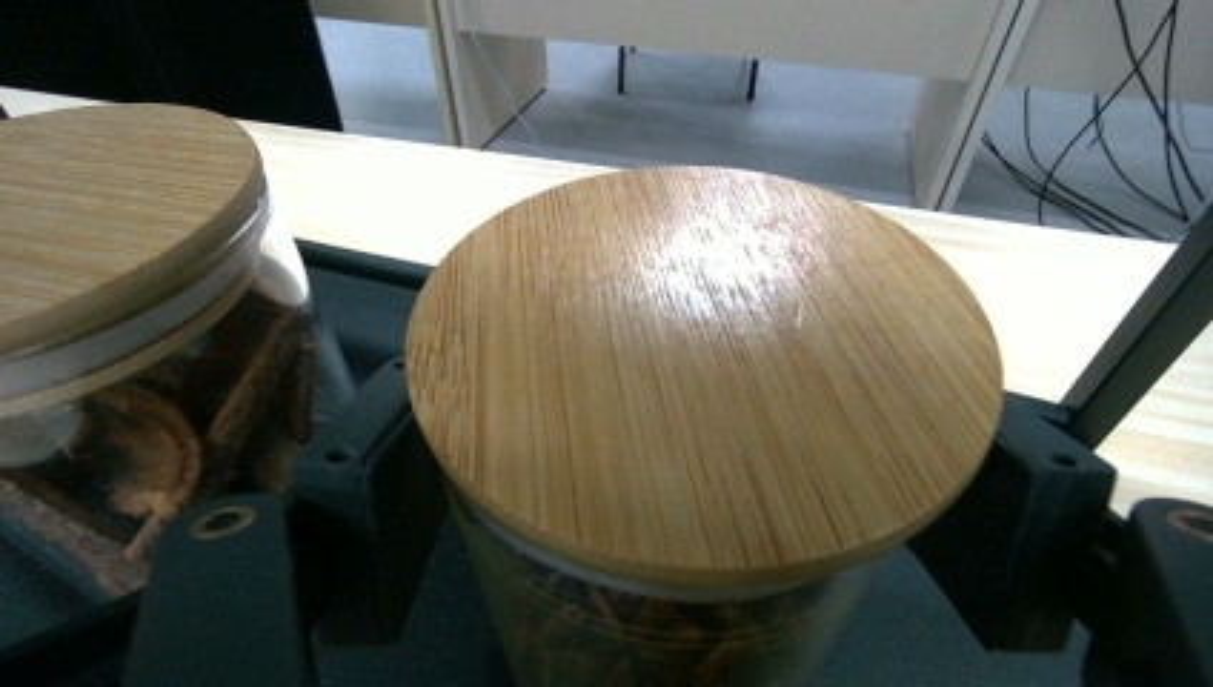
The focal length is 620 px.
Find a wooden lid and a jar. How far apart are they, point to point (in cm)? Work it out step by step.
Wooden lid: pixel (705, 364), depth ≈ 5.7 cm
Jar: pixel (158, 342), depth ≈ 8.7 cm
Offset in the image plane ≈ 7.2 cm
Depth offset = 8.7 - 5.7 = 3.0 cm
Straight-line distance = √(offset in the image plane² + depth offset²) = √(7.2² + 3.0²) = 7.8 cm
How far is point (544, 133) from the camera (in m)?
1.809
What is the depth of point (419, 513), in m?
0.077
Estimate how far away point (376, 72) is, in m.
2.170
